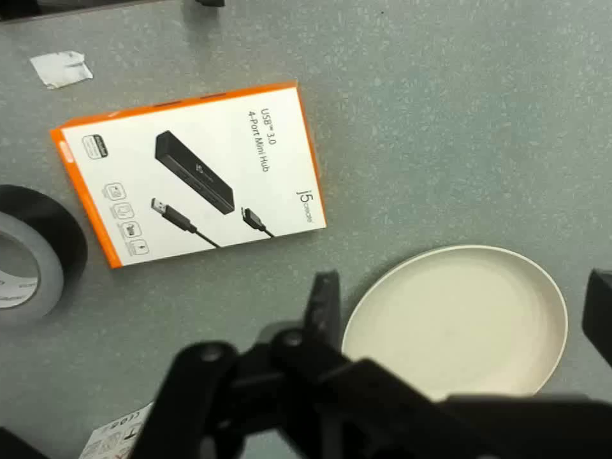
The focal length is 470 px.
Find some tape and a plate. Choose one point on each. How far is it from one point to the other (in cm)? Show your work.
Tape: at (21, 282), depth ≈ 44.9 cm
Plate: at (458, 320), depth ≈ 53.3 cm
Offset across the image ≈ 43.8 cm
Depth offset = 53.3 - 44.9 = 8.4 cm
Straight-line distance = √(offset across the image² + depth offset²) = √(43.8² + 8.4²) = 44.6 cm
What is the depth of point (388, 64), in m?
0.41
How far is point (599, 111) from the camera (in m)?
0.45
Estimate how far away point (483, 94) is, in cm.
43.2
